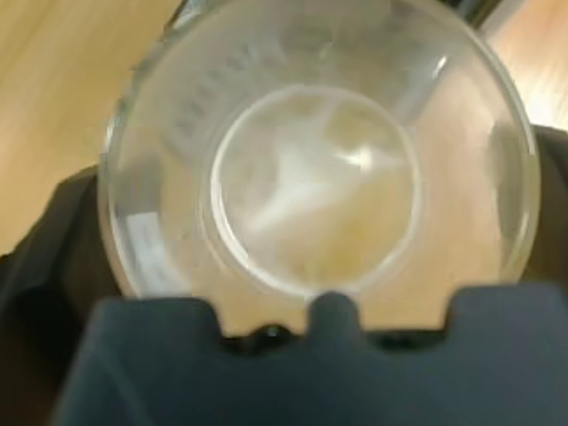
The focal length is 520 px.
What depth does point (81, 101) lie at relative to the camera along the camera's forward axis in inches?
7.79

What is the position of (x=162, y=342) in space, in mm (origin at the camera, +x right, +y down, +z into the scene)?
(-12, 13, 55)

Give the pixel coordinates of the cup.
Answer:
(320, 157)

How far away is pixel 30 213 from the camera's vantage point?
7.77 inches

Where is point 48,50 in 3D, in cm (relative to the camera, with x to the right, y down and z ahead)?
(-8.8, -6.1, 19.9)

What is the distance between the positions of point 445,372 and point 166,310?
30 mm

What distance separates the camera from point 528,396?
1.84 inches

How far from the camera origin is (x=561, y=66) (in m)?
0.19

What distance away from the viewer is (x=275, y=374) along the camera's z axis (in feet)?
0.17

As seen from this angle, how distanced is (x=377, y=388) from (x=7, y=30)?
0.677 ft

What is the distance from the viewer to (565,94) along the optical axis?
0.622ft

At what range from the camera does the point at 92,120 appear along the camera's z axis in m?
0.20

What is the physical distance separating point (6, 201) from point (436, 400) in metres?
0.19

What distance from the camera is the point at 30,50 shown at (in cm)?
19.9
